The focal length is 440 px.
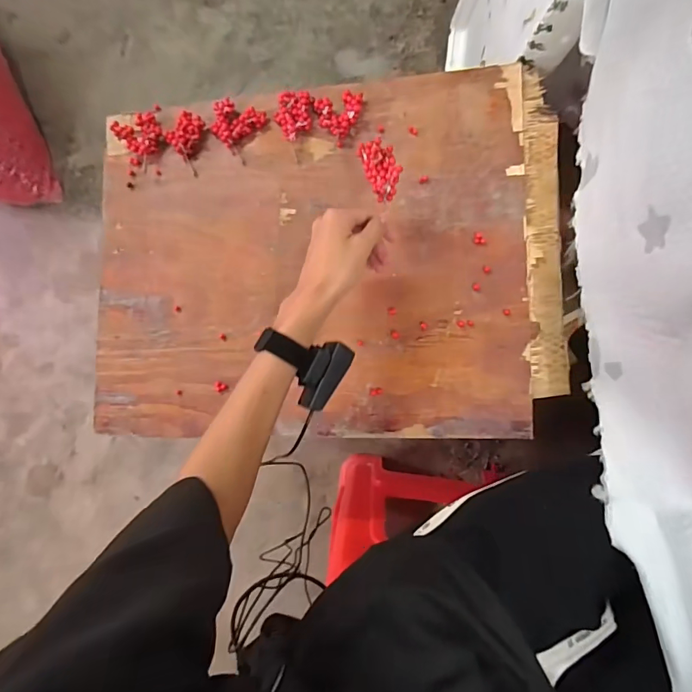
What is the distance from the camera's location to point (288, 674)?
0.37 metres

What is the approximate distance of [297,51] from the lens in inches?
44.34

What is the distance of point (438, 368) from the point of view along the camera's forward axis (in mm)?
528

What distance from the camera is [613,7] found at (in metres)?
0.41

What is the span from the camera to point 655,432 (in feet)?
1.32

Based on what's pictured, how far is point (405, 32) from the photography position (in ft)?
3.59

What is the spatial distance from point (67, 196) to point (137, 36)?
0.47 m

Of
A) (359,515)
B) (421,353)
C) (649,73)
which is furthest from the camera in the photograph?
(359,515)

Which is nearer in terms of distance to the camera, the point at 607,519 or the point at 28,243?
the point at 607,519

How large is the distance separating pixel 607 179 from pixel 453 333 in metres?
0.22

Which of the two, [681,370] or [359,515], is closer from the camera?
[681,370]

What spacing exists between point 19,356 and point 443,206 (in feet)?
3.86

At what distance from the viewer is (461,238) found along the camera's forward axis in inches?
20.94

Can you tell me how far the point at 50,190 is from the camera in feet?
3.81

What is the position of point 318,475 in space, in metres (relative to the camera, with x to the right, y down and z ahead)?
(-0.065, 0.305, 1.026)

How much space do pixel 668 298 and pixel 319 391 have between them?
1.018 ft

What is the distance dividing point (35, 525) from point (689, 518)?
1.39 m

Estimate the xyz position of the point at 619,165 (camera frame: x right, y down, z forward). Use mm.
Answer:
(262, -173, 417)

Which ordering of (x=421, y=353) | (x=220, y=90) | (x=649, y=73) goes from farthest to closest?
1. (x=220, y=90)
2. (x=421, y=353)
3. (x=649, y=73)

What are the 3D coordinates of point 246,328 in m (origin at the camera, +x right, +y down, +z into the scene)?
(-0.127, -0.023, 0.555)

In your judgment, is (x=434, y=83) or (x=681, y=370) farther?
(x=434, y=83)

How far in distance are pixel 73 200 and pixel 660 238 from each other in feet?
4.33

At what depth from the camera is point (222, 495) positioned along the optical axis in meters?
0.36
